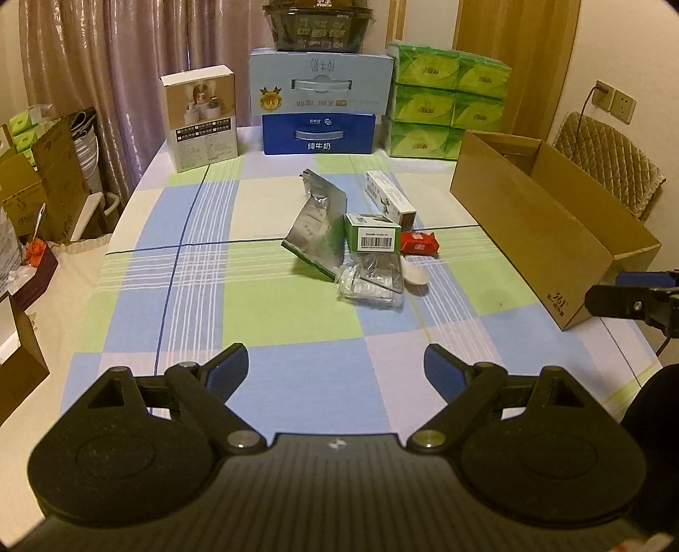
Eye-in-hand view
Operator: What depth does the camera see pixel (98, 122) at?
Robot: Somewhere near 107cm.
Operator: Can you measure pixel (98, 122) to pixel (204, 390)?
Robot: Roughly 166cm in a straight line.
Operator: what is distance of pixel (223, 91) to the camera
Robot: It's about 47cm away.
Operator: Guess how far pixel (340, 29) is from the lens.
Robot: The camera is 44cm from pixel (340, 29).
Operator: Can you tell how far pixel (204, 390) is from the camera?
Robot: I'd say 8cm.
